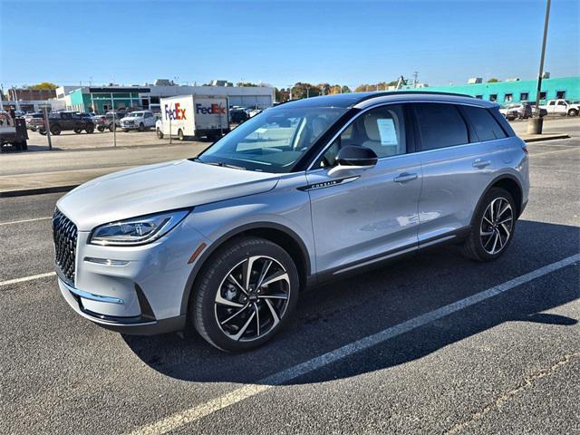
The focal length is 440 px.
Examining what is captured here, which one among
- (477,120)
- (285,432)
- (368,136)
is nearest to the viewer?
(285,432)

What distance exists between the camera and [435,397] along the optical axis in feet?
8.60

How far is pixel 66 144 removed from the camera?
28.0 m

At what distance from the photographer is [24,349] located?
3.25 meters

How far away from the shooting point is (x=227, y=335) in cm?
303

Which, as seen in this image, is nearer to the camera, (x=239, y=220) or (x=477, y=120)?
(x=239, y=220)

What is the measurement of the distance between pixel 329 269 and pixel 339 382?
94 cm

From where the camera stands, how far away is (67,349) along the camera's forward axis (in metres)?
3.24

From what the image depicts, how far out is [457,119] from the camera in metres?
4.54

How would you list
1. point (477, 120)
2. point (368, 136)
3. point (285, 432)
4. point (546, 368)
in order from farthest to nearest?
1. point (477, 120)
2. point (368, 136)
3. point (546, 368)
4. point (285, 432)

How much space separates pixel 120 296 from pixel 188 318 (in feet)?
1.79

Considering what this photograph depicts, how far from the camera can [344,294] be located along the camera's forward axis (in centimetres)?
415

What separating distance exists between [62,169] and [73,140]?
64.1 ft

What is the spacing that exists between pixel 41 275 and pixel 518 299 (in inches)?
190

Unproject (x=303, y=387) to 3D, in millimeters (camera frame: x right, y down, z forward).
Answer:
(82, 1062, 2748)

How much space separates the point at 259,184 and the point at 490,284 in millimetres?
2620

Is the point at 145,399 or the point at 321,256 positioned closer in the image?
the point at 145,399

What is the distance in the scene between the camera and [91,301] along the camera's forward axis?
9.16ft

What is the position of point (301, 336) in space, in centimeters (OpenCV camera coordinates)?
(9, 91, 337)

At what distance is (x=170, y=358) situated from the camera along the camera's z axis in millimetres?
3100

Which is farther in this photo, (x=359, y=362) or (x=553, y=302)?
(x=553, y=302)

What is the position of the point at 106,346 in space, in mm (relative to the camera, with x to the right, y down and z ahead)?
(-1368, 963, 3279)

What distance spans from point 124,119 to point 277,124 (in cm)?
4559
